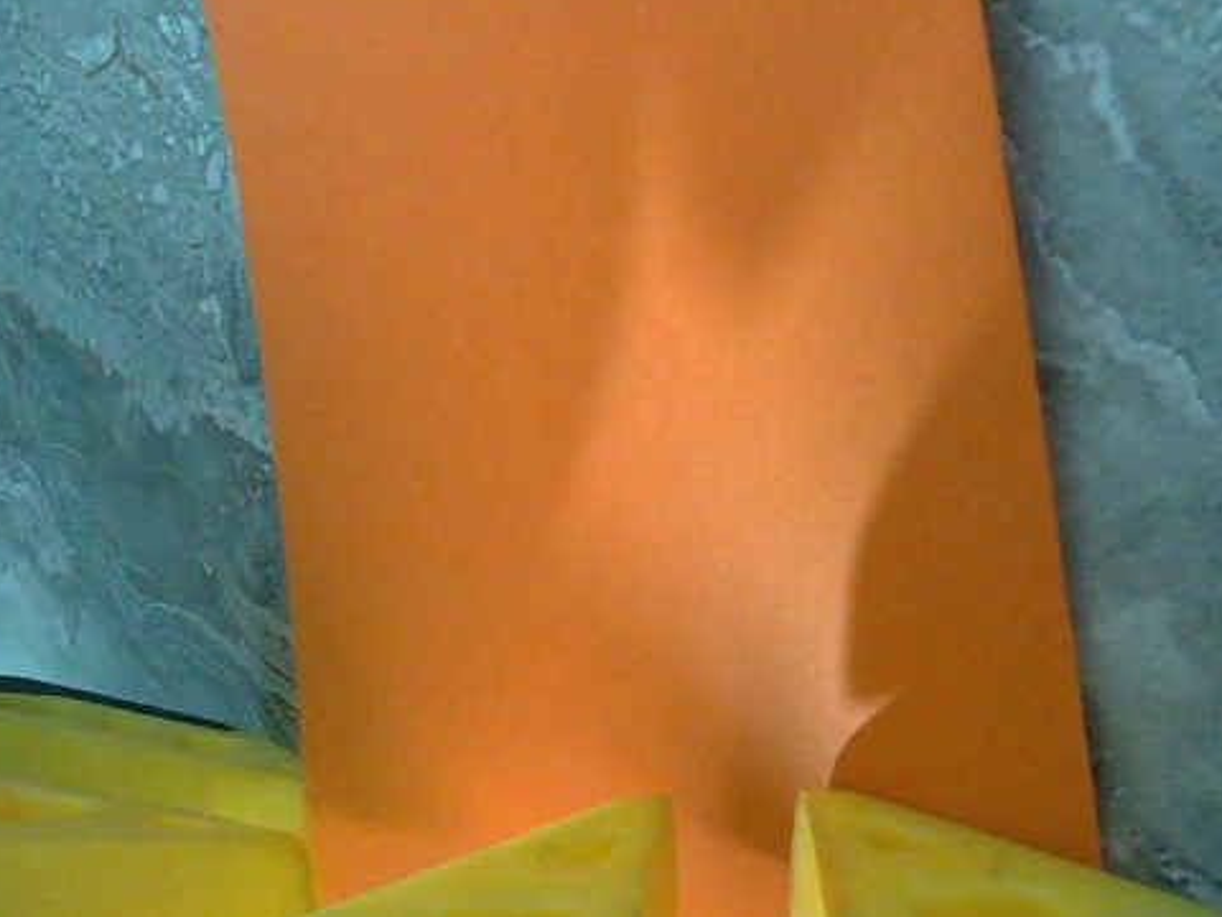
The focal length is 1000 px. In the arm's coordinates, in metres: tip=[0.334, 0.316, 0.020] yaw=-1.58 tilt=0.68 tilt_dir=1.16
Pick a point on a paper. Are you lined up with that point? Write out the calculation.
Paper: at (607, 233)
Where the gripper would land if lowered vertically: (761, 828)
Offset right in the image ≈ -0.015 m
Offset up in the image ≈ 0.056 m
Image right, in the arm's axes = (cos(yaw), sin(yaw)) = (cos(-1.58), sin(-1.58)) = (-0.009, -1.000)
Image up, in the arm's axes = (-sin(yaw), cos(yaw)) = (1.000, -0.009)
Move = offset right * image right + offset up * image up = -0.015 * (-0.009, -1.000) + 0.056 * (1.000, -0.009) = (0.056, 0.014) m
New position = tip + move = (0.334, 0.316) + (0.056, 0.014) = (0.390, 0.330) m
Length of the move = sqrt(0.056^2 + 0.014^2) = 0.058 m
Lined up (within 0.02 m)? 0.058 >= 0.02, so no
